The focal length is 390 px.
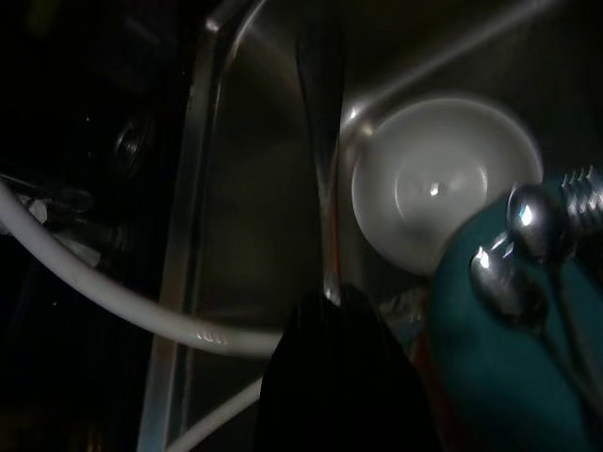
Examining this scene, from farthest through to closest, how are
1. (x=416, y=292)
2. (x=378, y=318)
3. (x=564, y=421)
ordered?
(x=416, y=292) > (x=564, y=421) > (x=378, y=318)

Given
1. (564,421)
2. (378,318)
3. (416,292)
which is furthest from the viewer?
(416,292)

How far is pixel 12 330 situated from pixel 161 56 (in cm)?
29.5

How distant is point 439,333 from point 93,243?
0.922 ft

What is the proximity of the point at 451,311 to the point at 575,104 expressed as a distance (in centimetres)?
21.5

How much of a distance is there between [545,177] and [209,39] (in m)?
0.351

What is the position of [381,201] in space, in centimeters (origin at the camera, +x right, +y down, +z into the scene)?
(7.6, -2.4, 38.0)

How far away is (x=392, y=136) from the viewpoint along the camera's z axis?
379mm

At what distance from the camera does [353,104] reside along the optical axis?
470 millimetres

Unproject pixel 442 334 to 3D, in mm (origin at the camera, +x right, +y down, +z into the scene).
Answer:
(99, 78, 274)

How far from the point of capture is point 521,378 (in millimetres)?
237

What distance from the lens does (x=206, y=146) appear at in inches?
14.08

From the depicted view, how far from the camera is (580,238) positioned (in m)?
0.248

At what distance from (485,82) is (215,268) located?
0.323 m

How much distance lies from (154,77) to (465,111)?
32.0cm

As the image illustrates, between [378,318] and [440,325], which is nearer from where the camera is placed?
[378,318]

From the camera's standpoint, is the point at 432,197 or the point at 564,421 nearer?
the point at 564,421

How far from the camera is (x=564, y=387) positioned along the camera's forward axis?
0.745 feet

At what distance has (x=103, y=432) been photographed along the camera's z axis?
0.266 m

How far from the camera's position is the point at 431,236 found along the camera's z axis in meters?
0.354

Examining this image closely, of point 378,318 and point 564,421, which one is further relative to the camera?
point 564,421

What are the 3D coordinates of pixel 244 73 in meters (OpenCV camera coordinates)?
(-0.064, -0.162, 0.407)

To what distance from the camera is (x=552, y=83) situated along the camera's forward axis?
1.128ft
